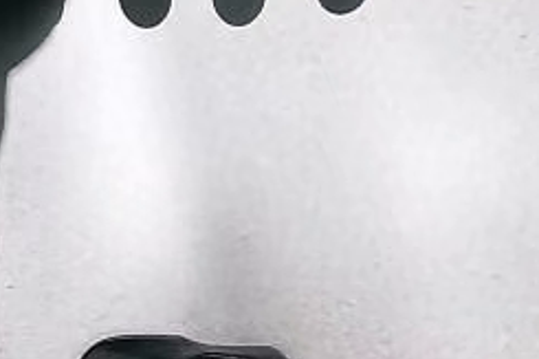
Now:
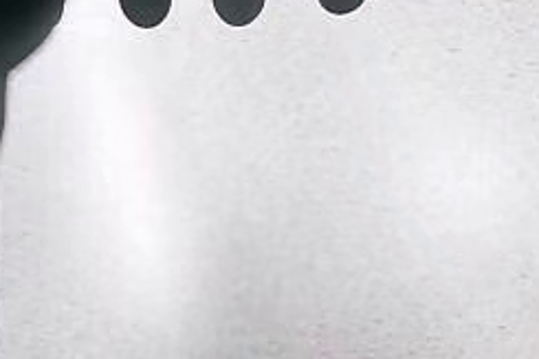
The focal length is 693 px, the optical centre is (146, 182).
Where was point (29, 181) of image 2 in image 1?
[48, 116]
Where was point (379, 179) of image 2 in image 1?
[388, 130]
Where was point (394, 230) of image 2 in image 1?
[400, 180]
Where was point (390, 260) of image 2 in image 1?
[394, 209]
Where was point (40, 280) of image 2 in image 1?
[55, 212]
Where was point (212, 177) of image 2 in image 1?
[226, 120]
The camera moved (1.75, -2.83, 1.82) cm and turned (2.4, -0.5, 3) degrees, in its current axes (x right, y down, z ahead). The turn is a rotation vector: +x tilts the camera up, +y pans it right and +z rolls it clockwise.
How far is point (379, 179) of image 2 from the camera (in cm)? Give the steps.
Match in image 1: (388, 130)
Lens distortion: small
Without the rotation = (388, 130) rotated by (-2.4, 0.5, -3) degrees = (392, 146)
Disparity in y = 146 - 179 = -33 px
Pixels from centre = 146 - 182 = -36 px
Depth = (focal length * move down - pixels from centre * move ahead) / disparity = (693 * (-2.83) - (-36) * 1.82) / (-33) = (-1961.19 - (-65.52)) / (-33) = -1895.67 / (-33) = 57.4 cm
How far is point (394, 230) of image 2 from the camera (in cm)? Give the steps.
Match in image 1: (400, 180)
Lens distortion: small
Without the rotation = (400, 180) rotated by (-2.4, 0.5, -3) degrees = (407, 196)
Disparity in y = 196 - 230 = -34 px
Pixels from centre = 196 - 182 = 14 px
Depth = (focal length * move down - pixels from centre * move ahead) / disparity = (693 * (-2.83) - 14 * 1.82) / (-34) = (-1961.19 - 25.48) / (-34) = -1986.67 / (-34) = 58.4 cm
